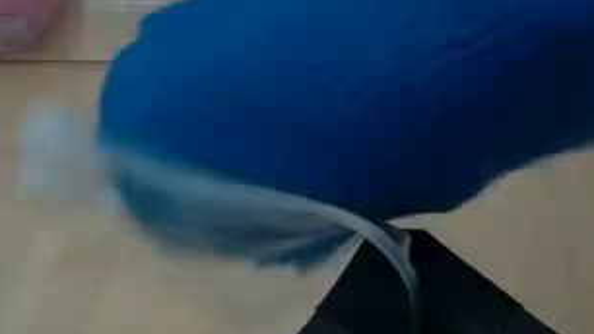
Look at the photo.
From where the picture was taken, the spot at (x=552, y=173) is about 12.5 inches away.
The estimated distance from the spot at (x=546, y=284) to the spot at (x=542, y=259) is 0.6 inches.
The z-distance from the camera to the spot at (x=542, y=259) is 11.1 inches.
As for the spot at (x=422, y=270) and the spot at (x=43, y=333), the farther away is the spot at (x=43, y=333).
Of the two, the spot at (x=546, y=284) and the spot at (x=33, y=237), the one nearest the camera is the spot at (x=546, y=284).
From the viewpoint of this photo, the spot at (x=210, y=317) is 11.0 inches away.
